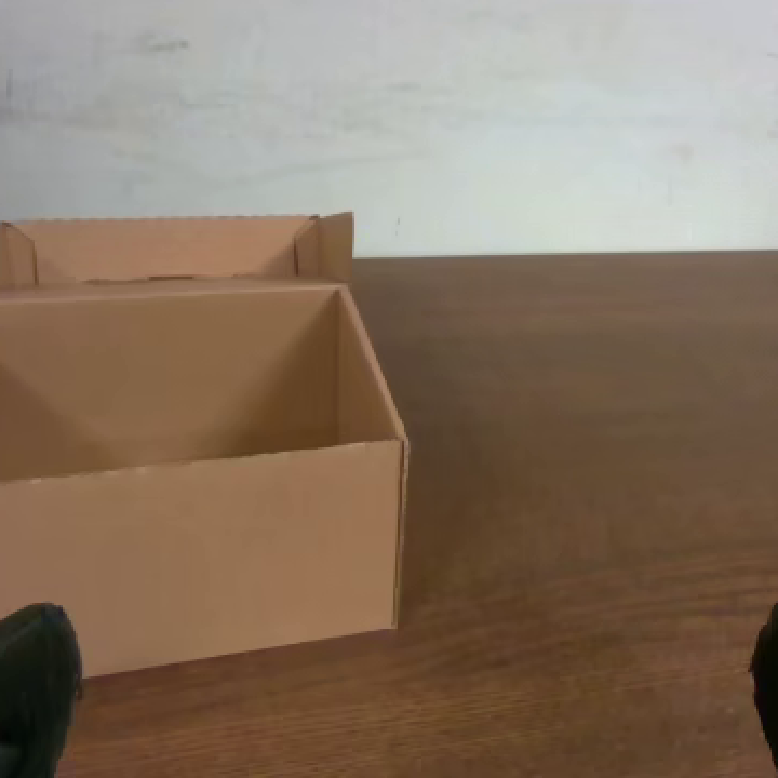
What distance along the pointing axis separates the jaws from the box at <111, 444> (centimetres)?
24 cm ahead.
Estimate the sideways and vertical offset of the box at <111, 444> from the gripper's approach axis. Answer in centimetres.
Move 16 cm to the left and 11 cm down.
